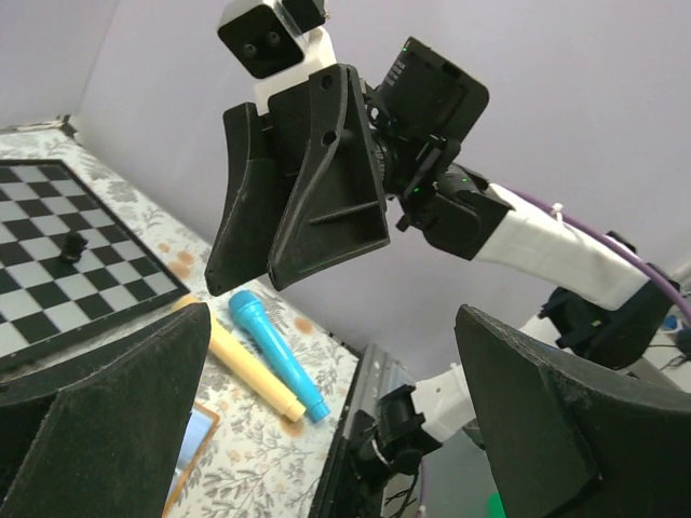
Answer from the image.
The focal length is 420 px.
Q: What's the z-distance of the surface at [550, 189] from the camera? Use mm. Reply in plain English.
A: In this image, the depth of the surface at [550, 189] is roughly 668 mm.
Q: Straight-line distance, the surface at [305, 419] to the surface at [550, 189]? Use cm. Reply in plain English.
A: The direct distance between the surface at [305, 419] and the surface at [550, 189] works out to 52.0 cm.
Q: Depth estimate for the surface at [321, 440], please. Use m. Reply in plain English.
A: Looking through the camera, the surface at [321, 440] is about 0.602 m away.
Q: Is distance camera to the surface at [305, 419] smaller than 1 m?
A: Yes
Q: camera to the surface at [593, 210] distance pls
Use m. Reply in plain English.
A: The camera is separated from the surface at [593, 210] by 0.666 m.
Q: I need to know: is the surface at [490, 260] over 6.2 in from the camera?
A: Yes
